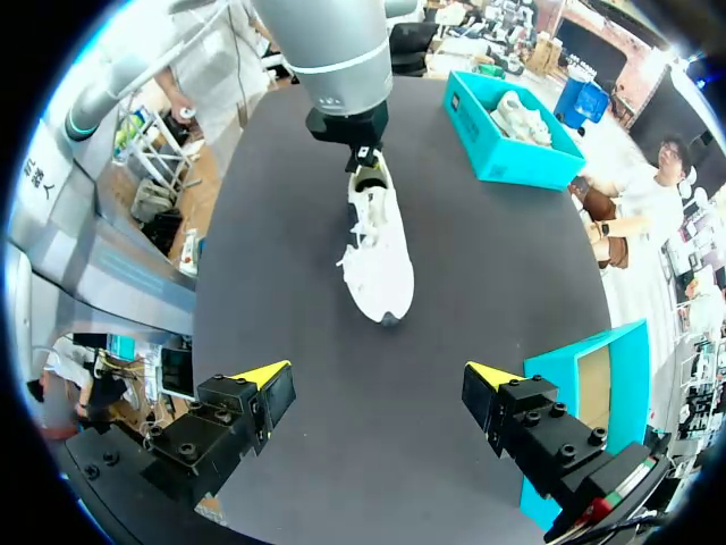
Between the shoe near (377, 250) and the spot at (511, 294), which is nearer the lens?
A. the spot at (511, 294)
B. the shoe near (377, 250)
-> B
